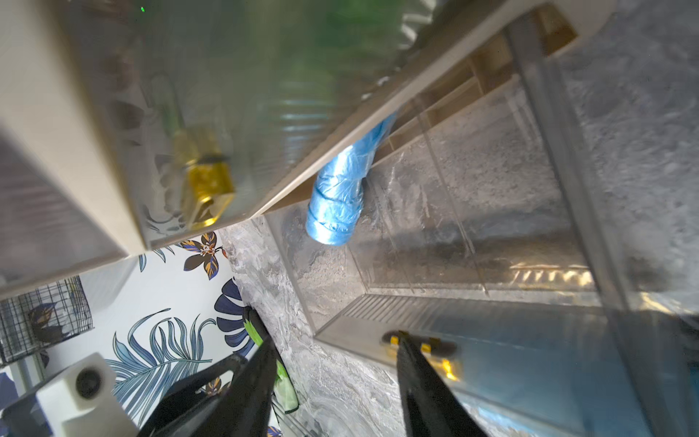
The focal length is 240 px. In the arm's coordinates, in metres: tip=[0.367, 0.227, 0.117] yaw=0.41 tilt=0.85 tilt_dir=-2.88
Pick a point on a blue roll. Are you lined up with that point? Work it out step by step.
Blue roll: pixel (336, 204)
Where the gripper would land if lowered vertically: (462, 256)
Error right in the picture ≈ -0.073 m
Error up in the picture ≈ 0.026 m
Picture right, in the arm's axes = (cos(yaw), sin(yaw)) = (cos(0.41), sin(0.41)) = (0.917, 0.399)
Picture up, in the arm's axes = (-sin(yaw), cos(yaw)) = (-0.399, 0.917)
Move = error right × picture right + error up × picture up = -0.073 × (0.917, 0.399) + 0.026 × (-0.399, 0.917) = (-0.077, -0.005) m
Goal = tip + move = (0.367, 0.227) + (-0.077, -0.005) = (0.290, 0.222) m
Distance to move = √((-0.077)² + (-0.005)²) = 0.077 m
Lined up (within 0.02 m)? 0.077 ≥ 0.02, so no
